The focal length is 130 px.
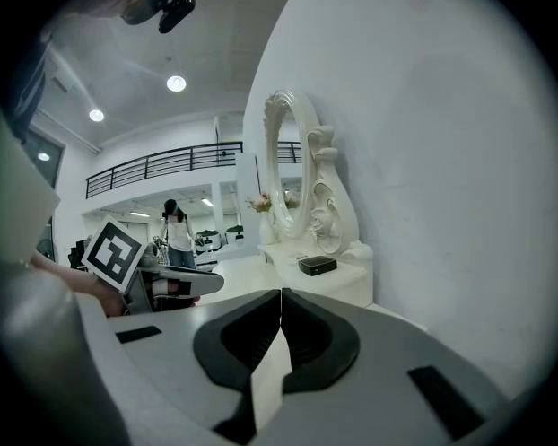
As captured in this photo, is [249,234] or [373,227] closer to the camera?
[373,227]

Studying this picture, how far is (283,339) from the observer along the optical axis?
18.7 cm

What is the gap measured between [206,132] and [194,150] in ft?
2.665

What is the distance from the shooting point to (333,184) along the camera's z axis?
0.286 metres

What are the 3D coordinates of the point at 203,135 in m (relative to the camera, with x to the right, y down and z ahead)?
(-2.535, -2.927, 3.717)

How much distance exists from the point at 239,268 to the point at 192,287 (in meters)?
0.556

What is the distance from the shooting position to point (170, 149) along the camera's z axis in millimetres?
3433

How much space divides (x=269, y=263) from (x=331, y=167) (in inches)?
22.73

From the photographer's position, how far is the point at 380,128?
191 millimetres

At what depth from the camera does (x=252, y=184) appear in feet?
5.185

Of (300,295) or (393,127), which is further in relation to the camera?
(393,127)

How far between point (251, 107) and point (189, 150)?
3.196 meters

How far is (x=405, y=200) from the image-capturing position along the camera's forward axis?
18.0 centimetres

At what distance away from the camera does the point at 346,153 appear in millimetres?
293

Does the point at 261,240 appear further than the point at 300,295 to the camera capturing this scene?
Yes

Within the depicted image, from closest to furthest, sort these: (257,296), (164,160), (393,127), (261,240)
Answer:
1. (257,296)
2. (393,127)
3. (261,240)
4. (164,160)

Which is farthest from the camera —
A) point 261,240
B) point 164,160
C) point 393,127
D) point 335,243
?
point 164,160

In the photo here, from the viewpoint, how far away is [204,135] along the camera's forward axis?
12.250 ft

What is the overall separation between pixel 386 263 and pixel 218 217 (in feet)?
12.612

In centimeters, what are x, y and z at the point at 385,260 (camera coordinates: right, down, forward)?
(21.5, 7.7, 22.7)

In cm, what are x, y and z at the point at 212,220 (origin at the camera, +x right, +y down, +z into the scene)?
(-219.8, -8.8, 420.2)

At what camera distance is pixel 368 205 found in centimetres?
26.0

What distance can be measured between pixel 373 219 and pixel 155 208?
646.7cm
